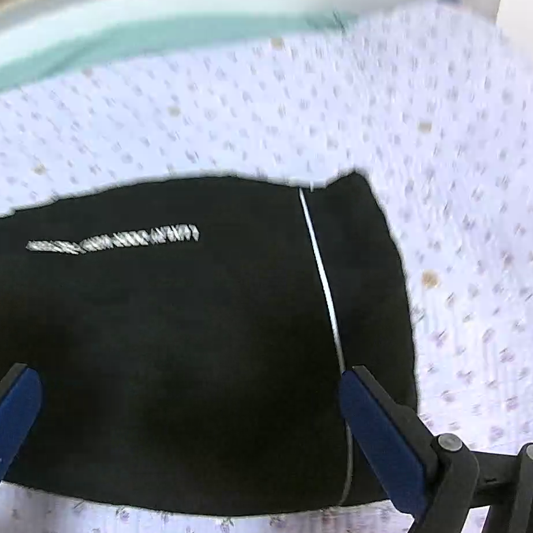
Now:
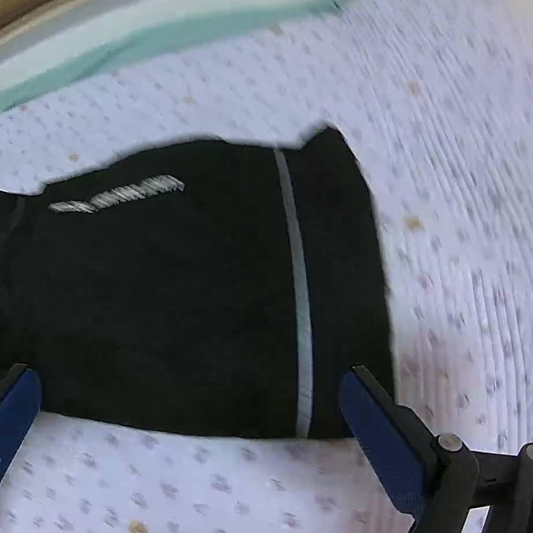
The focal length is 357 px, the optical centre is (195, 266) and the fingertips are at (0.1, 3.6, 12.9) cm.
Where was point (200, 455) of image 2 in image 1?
[224, 526]
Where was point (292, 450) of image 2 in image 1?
[321, 514]
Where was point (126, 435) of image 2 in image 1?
[137, 510]
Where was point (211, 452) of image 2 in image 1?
[235, 524]
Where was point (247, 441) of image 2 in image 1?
[274, 515]
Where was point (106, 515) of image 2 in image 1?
out of view
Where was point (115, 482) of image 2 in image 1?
out of view
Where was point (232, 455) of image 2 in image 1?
[260, 524]
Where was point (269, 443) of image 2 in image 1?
[297, 515]
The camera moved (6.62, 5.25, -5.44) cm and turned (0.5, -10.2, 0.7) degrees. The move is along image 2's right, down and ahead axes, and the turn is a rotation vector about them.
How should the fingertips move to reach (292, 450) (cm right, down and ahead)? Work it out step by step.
Same point in image 1: (321, 514)
Lens distortion: too large to triangulate
Estimated depth ≈ 26.8 cm
Right of the camera ≈ 8.3 cm
Down from the camera ≈ 15.7 cm
Offset = (right, down, depth) − fingertips = (8.3, 15.7, 26.8) − (0.1, 3.6, 12.9) = (8.2, 12.1, 13.9) cm
Between the fingers? no
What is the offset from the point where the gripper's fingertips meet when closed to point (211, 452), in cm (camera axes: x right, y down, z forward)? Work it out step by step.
Same point in image 1: (235, 524)
Lens distortion: too large to triangulate
Estimated depth ≈ 28.7 cm
Right of the camera ≈ 1.4 cm
Down from the camera ≈ 16.5 cm
Offset = (right, down, depth) − fingertips = (1.4, 16.5, 28.7) − (0.1, 3.6, 12.9) = (1.3, 12.9, 15.8) cm
Between the fingers? no
